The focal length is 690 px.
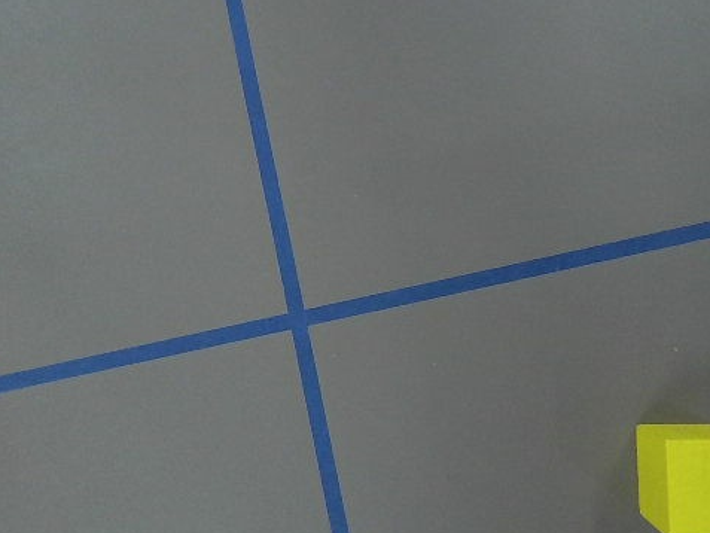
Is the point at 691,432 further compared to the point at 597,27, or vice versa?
the point at 597,27

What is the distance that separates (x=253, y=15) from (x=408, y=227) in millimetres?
167

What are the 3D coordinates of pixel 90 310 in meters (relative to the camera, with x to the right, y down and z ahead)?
(-0.163, 0.027, 0.433)

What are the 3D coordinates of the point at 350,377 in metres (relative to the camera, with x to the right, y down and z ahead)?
(-0.003, 0.067, 0.420)

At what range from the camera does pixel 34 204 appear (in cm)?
43.8

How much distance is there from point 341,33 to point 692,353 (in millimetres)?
289

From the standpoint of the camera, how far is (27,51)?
444 mm

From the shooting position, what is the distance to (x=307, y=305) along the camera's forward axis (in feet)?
1.39

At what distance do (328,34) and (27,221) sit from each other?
222mm

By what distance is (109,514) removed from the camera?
0.43 meters

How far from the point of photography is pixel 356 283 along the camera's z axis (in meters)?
0.42

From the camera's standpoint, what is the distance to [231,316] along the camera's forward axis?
0.43 metres

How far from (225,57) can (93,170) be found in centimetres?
10.9

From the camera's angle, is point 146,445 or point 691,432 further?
point 146,445

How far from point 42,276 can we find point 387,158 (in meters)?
0.23

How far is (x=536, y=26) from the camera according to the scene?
0.42m

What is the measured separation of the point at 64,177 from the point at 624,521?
398mm

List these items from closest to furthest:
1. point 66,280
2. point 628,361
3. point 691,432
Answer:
point 691,432, point 628,361, point 66,280

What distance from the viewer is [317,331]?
423mm

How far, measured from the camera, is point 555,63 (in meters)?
0.42

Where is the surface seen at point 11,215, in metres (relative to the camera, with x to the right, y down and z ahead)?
(-0.215, -0.032, 0.439)

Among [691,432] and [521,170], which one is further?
[521,170]

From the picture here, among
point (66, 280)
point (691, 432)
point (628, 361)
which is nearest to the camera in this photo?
point (691, 432)
